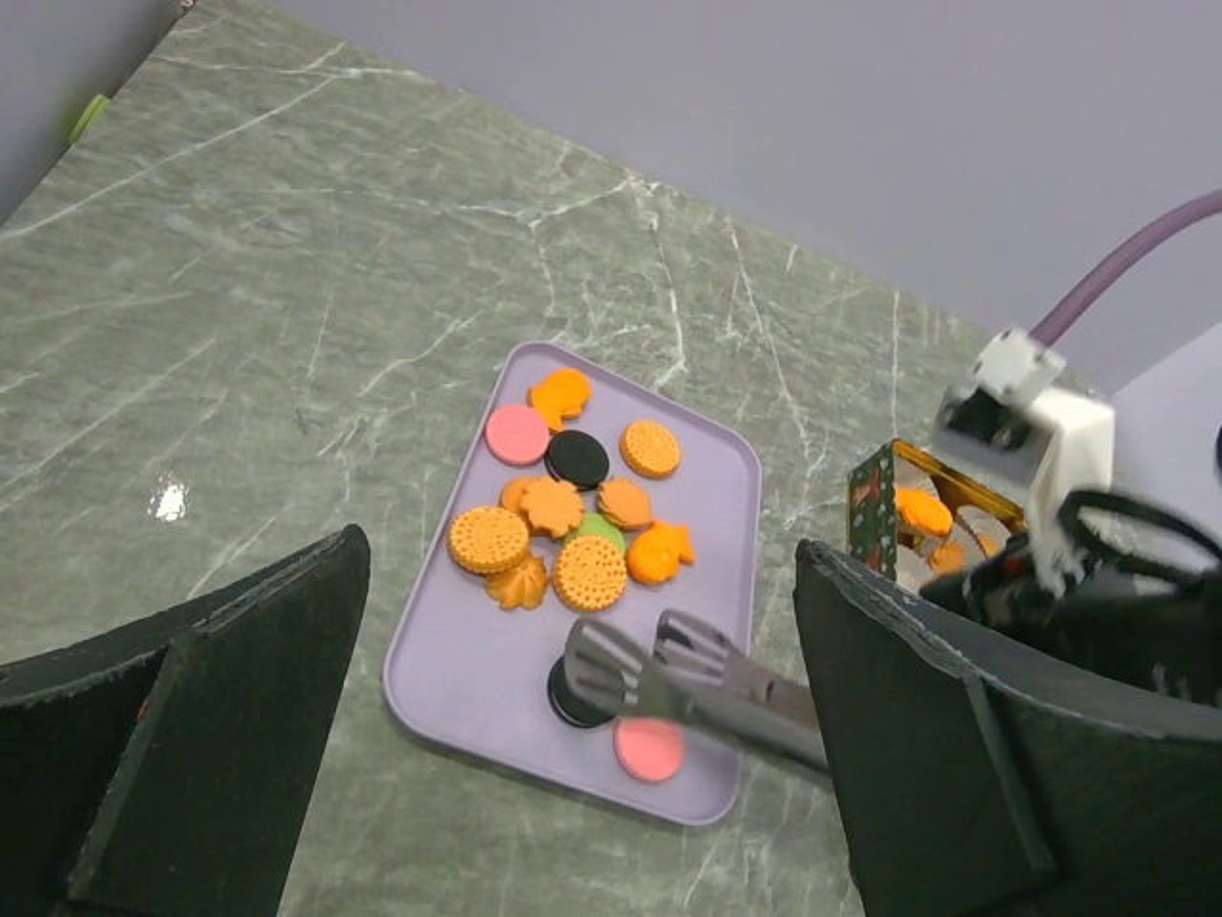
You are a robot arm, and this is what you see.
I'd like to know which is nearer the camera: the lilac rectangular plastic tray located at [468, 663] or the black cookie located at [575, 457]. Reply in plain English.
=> Depth-wise, of the lilac rectangular plastic tray located at [468, 663] and the black cookie located at [575, 457], the nearer is the lilac rectangular plastic tray.
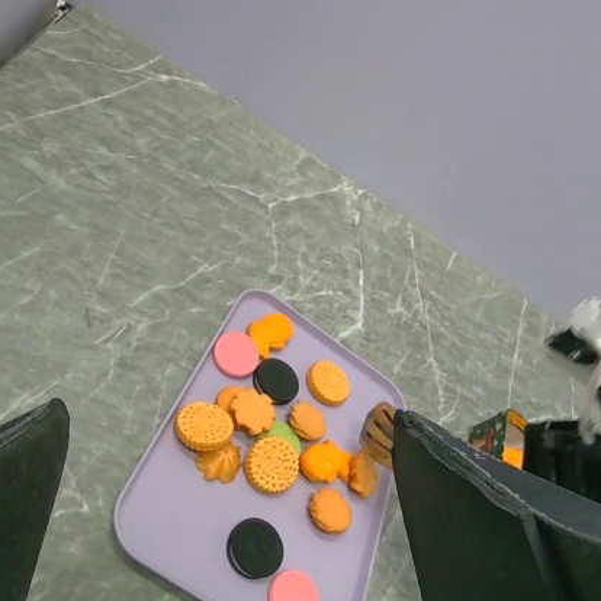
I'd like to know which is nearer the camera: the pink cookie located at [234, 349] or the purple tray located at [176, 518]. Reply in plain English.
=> Depth-wise, of the pink cookie located at [234, 349] and the purple tray located at [176, 518], the nearer is the purple tray.
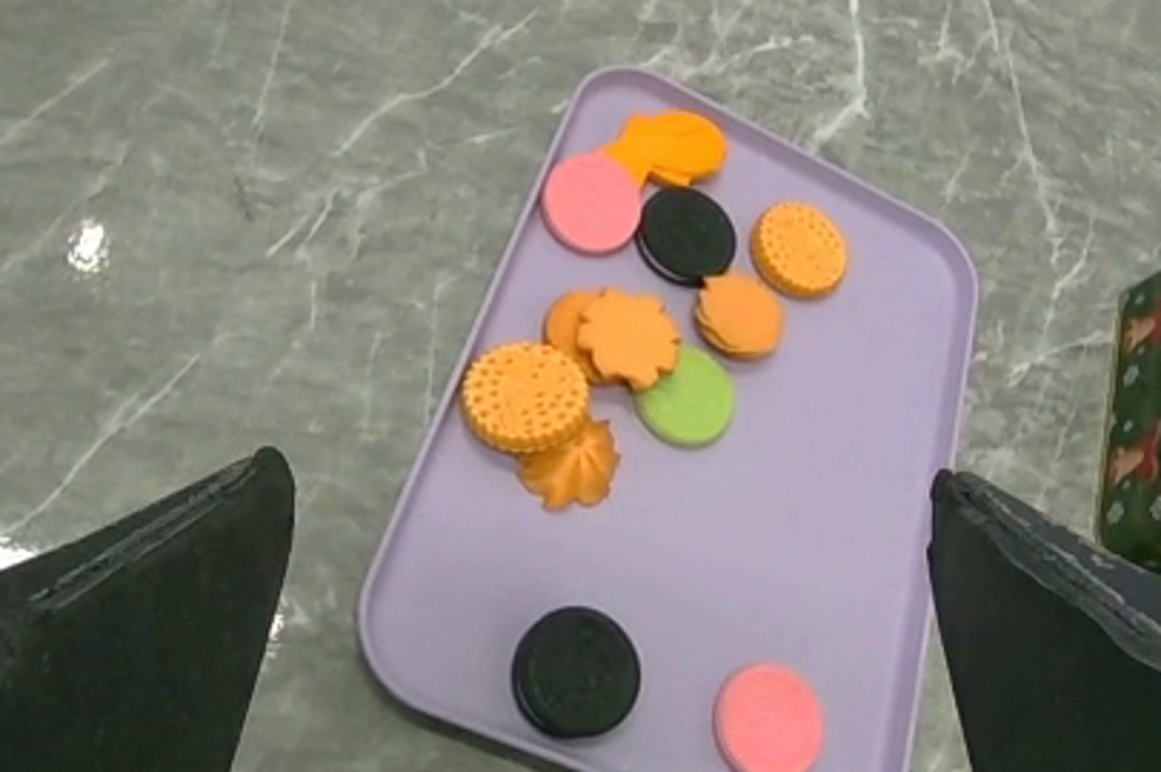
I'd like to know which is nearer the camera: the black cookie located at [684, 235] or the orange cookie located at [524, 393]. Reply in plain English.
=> Depth-wise, of the black cookie located at [684, 235] and the orange cookie located at [524, 393], the nearer is the orange cookie.
